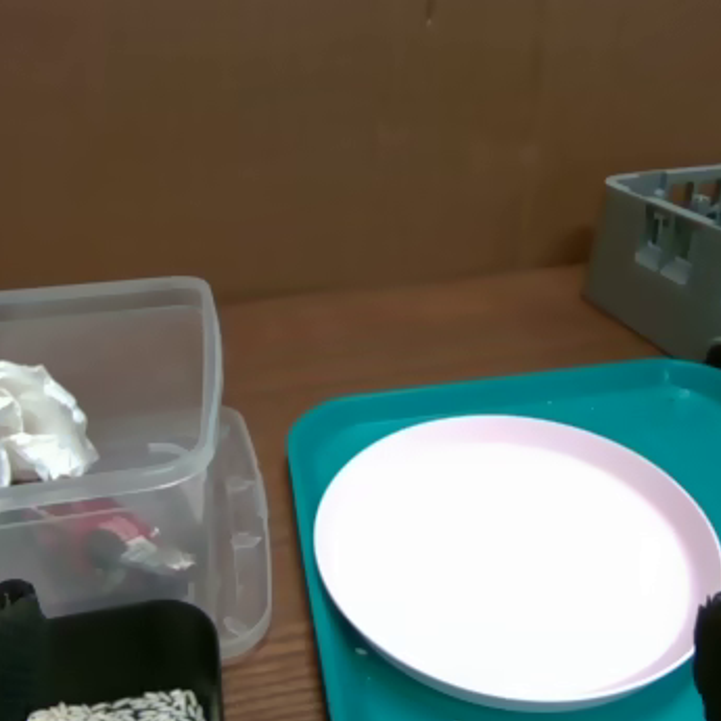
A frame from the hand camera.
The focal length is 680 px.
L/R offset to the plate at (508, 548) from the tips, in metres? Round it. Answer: right by 0.07
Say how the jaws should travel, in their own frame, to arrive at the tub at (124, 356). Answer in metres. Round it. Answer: left by 0.14, down by 0.09, forward by 0.28
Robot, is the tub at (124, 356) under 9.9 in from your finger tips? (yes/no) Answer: No.
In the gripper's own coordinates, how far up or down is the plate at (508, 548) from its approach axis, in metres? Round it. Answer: down by 0.15
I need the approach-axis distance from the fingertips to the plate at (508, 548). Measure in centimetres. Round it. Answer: 19
